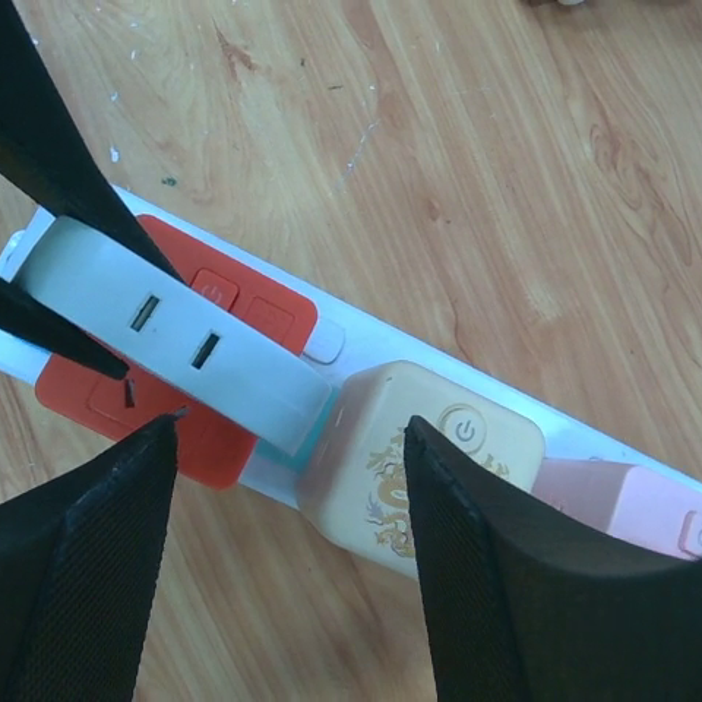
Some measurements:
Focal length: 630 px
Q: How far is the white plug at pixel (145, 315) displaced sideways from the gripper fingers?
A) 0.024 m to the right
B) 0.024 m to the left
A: B
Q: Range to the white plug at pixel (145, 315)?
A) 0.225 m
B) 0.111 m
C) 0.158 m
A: B
